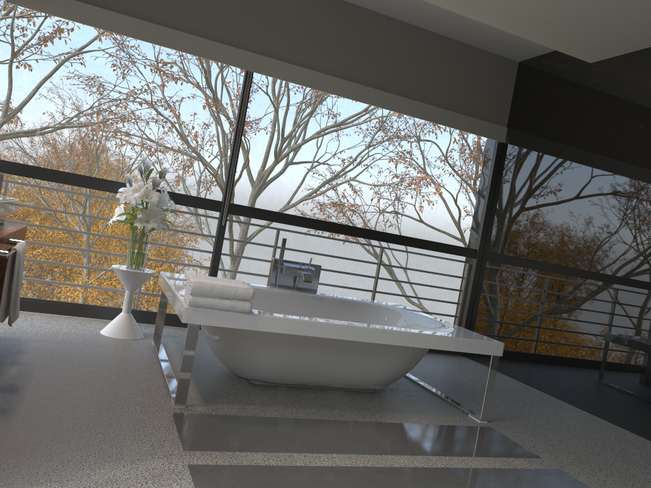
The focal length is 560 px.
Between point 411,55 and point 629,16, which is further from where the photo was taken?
point 411,55

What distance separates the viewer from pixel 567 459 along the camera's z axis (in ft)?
10.0

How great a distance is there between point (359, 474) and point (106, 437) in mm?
1052

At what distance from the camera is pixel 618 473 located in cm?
297

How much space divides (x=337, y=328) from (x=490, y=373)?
3.54ft

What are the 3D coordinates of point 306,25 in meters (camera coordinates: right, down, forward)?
(-0.17, -1.81, 4.80)

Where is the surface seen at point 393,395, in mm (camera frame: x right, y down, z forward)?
(446, 1036, 3715)

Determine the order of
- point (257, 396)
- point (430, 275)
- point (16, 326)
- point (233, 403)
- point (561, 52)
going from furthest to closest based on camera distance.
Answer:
point (430, 275), point (561, 52), point (16, 326), point (257, 396), point (233, 403)

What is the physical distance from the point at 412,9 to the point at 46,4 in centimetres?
288

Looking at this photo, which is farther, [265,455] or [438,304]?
[438,304]

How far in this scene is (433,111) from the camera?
209 inches

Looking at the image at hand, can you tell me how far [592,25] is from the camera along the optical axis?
404 centimetres

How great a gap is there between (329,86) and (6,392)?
343 centimetres

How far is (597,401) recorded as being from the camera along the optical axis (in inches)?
164

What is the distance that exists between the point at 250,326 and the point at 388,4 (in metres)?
3.28

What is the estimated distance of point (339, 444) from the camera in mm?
2672

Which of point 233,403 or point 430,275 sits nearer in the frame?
point 233,403

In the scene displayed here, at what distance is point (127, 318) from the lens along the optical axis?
401 centimetres

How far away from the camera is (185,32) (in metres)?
4.45

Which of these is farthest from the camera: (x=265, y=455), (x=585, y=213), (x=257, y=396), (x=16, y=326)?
(x=585, y=213)

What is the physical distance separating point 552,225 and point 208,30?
130 inches

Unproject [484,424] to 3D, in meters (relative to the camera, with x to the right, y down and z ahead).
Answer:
(0.97, 1.13, 3.44)

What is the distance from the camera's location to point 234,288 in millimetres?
2810
